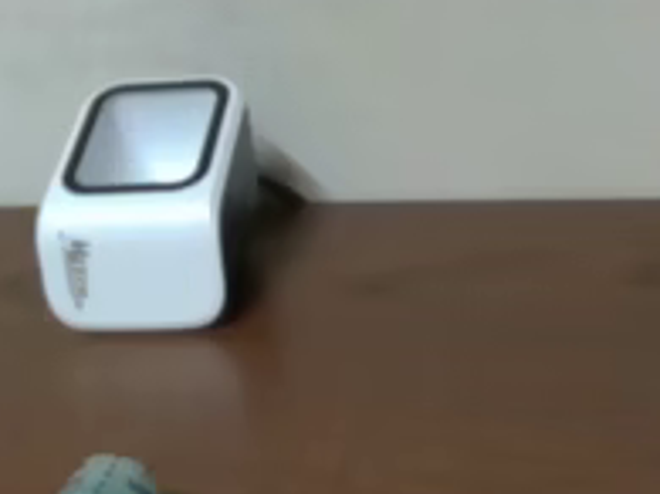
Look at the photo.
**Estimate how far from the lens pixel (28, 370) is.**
Roughly 0.493 m.

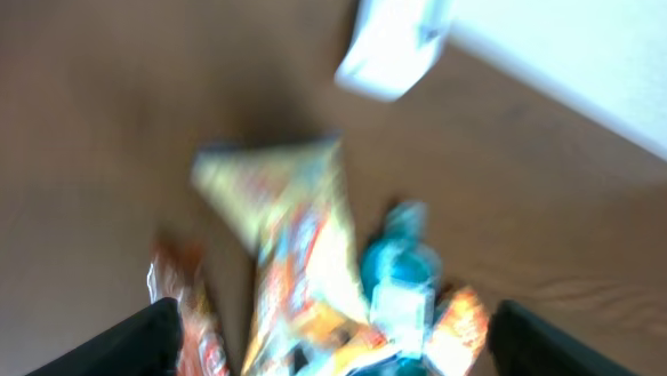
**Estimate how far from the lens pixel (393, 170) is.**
Roughly 0.410 m.

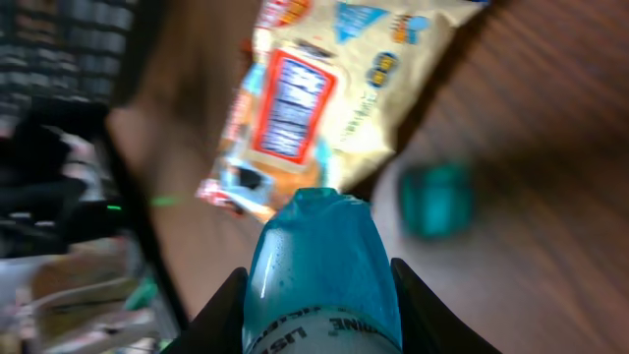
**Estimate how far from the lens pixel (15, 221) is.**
Roughly 0.285 m.

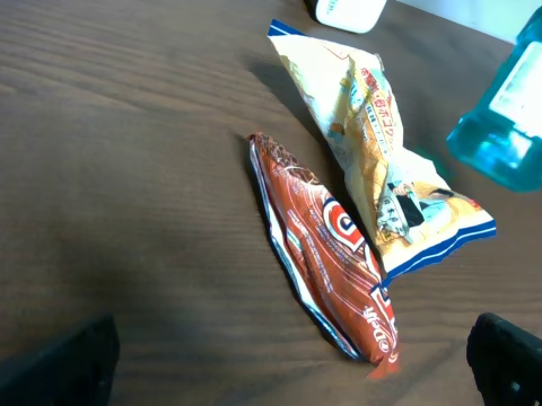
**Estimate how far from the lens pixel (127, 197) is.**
Roughly 0.219 m.

